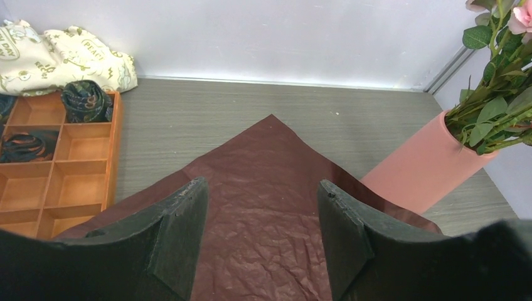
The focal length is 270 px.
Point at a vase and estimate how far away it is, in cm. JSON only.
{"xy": [417, 169], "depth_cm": 40.4}
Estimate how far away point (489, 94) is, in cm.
33.5
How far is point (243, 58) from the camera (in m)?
0.70
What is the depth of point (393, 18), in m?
0.68
